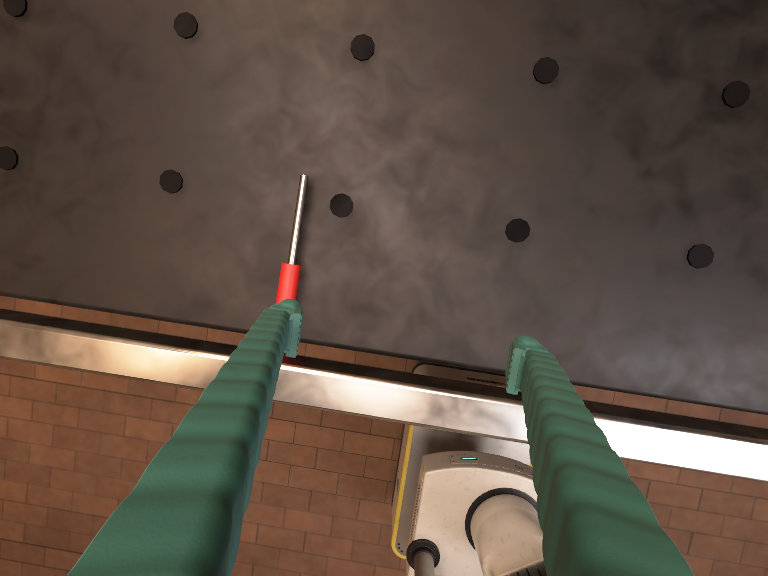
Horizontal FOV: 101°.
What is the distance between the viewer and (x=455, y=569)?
33.24 inches

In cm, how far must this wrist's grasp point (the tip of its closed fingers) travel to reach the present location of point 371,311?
18.9

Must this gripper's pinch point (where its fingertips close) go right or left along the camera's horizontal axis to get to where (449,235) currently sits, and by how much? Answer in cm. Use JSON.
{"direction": "right", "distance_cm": 8.0}

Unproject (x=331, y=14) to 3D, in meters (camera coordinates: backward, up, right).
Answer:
(-0.456, 0.396, -0.076)

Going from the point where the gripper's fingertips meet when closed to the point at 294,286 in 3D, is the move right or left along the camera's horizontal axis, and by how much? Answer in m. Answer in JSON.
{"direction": "left", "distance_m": 0.150}

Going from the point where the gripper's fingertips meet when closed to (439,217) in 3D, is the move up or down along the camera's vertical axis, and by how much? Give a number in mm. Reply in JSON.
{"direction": "up", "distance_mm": 155}

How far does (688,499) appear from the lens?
4.399ft

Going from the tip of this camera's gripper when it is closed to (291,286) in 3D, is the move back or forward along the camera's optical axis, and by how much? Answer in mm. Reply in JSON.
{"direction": "forward", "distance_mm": 163}

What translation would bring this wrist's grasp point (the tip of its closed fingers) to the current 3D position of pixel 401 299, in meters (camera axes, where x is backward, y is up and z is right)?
(-0.182, 0.033, 0.009)

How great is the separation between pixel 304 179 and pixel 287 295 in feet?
0.557

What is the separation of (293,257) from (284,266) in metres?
0.019

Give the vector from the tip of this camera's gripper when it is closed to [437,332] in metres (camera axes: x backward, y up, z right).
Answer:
(-0.183, -0.018, 0.064)

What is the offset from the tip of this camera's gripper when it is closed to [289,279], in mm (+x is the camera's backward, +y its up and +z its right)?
(-160, 63, -155)

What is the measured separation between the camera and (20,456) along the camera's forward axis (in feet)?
4.777

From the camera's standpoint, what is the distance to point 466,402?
1.414 ft

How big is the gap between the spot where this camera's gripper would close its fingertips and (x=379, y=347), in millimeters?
195

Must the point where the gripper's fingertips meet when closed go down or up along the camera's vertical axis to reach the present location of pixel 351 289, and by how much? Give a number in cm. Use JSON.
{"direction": "up", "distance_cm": 4.8}

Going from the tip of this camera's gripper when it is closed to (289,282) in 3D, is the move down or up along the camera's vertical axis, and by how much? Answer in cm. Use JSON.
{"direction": "up", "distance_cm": 5.8}

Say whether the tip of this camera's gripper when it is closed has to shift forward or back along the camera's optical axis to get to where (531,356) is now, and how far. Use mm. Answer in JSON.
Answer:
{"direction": "back", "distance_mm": 56}
